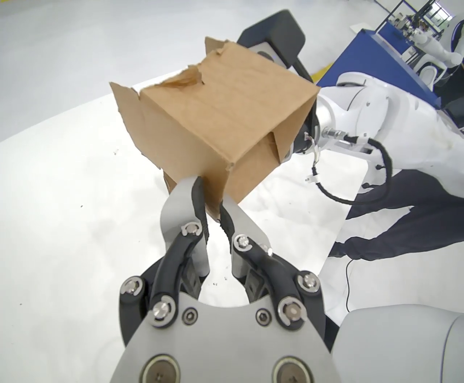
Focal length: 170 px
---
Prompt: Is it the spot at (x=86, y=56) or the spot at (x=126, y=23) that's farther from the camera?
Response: The spot at (x=126, y=23) sits farther back.

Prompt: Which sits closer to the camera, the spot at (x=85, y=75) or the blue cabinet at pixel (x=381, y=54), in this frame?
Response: The blue cabinet at pixel (x=381, y=54) sits closer.

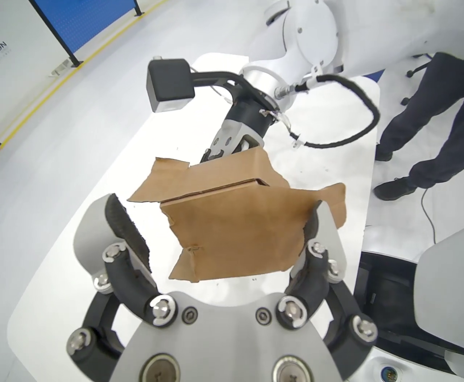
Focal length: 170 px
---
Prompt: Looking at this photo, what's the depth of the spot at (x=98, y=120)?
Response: Somewhere near 154.0 centimeters.

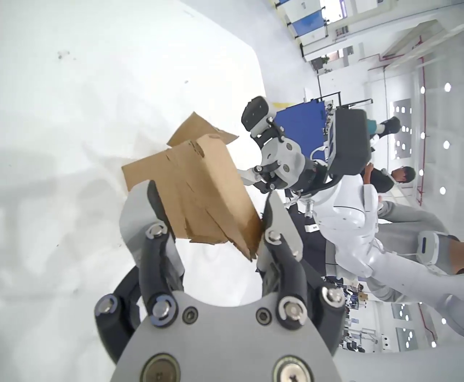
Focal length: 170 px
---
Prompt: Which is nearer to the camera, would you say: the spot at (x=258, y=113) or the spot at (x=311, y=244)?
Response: the spot at (x=258, y=113)

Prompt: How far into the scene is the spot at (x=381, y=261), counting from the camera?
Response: 37.7 centimeters or so.

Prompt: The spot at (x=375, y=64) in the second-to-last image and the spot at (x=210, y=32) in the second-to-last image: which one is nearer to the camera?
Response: That would be the spot at (x=375, y=64) in the second-to-last image.

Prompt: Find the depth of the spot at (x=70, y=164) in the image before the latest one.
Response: Close to 135.3 centimeters.

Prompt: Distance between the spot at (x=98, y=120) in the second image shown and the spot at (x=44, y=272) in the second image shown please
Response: approx 165.7 centimeters

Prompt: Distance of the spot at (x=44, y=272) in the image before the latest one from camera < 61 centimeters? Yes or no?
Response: Yes

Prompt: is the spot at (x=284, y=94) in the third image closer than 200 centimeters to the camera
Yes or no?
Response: No

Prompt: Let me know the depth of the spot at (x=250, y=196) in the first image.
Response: That's 38.2 centimeters.

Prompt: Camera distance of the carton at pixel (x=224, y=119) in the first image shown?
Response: 10.7 centimeters.

